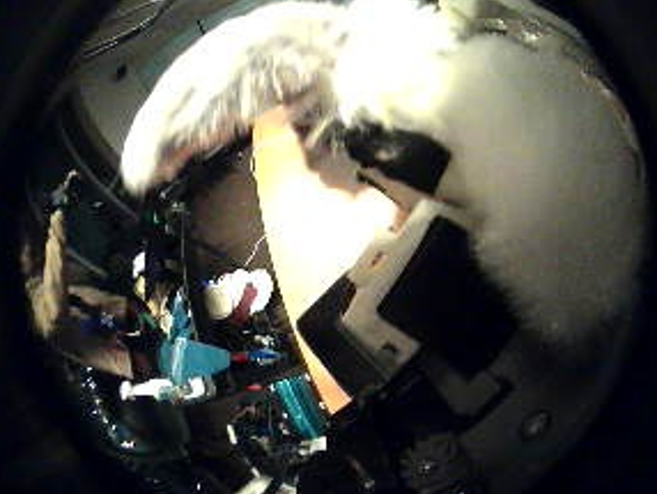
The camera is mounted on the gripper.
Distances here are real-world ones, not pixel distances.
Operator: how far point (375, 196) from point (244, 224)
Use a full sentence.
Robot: Measured in 3D, the distance from point (375, 196) to point (244, 224) is 171.5 cm.
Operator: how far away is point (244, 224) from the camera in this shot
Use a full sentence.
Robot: The picture puts point (244, 224) at a depth of 191.4 cm.
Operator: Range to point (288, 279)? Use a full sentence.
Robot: Along the camera's viewing axis, point (288, 279) is 61.6 cm out.
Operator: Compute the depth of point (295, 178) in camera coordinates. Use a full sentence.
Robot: Point (295, 178) has a depth from the camera of 85.9 cm.
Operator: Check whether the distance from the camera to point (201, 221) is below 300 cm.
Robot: yes
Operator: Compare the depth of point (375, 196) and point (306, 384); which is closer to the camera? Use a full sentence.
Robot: In this photo, of point (375, 196) and point (306, 384), the one closer to the camera is point (306, 384).
